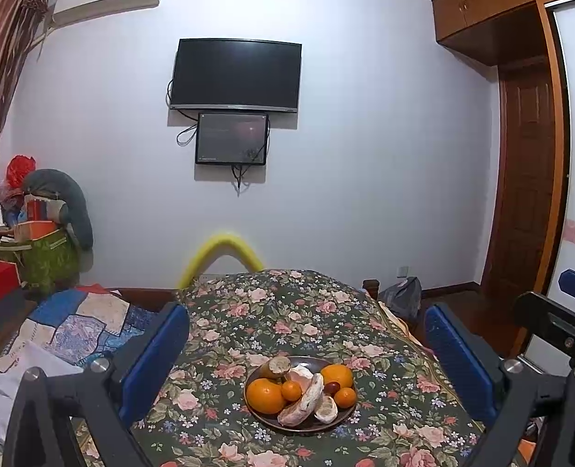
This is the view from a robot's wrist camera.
Please verify whether the lens is less than 88 cm from the dark round plate @ (x=303, y=427). Reply YES or NO. YES.
Ranking the yellow foam arch @ (x=223, y=240) and the cut banana @ (x=276, y=366) by distance from the camera, which comes out farther? The yellow foam arch.
depth of the wooden door @ (x=524, y=185) Approximately 158 cm.
Tell me the distance from the viewpoint to pixel (x=287, y=384). Approximately 40 cm.
